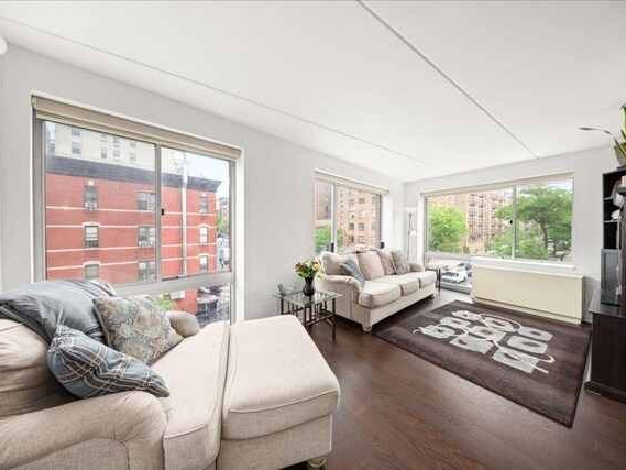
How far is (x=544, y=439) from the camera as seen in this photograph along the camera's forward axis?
1333 millimetres

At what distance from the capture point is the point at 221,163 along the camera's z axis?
2742mm

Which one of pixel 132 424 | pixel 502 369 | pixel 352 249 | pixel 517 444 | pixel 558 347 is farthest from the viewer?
pixel 352 249

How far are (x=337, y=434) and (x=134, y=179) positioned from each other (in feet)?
8.48

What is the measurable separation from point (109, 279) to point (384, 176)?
14.6 ft

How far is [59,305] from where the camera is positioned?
42.7 inches

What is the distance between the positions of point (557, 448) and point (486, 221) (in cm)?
379

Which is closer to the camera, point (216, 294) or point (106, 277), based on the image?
point (106, 277)

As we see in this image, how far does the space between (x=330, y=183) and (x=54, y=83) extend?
9.93 ft

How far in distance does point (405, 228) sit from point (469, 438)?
418 cm

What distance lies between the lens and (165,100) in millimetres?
2142

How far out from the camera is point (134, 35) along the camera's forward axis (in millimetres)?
1433

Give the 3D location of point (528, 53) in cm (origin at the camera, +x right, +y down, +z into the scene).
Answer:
(137, -115, 143)

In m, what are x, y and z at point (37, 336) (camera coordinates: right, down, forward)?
(-1.09, 0.40, 0.95)

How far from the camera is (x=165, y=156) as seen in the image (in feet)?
7.65

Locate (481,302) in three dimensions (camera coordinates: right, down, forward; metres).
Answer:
(2.83, 1.12, 3.81)

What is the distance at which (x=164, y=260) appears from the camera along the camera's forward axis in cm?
234

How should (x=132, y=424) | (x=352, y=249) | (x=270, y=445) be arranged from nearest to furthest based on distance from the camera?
(x=132, y=424) → (x=270, y=445) → (x=352, y=249)

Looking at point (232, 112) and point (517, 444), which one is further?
point (232, 112)

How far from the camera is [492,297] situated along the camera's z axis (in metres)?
3.66

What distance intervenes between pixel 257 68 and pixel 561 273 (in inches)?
185

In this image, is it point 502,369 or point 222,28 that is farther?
point 502,369

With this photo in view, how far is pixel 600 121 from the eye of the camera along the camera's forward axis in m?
2.24
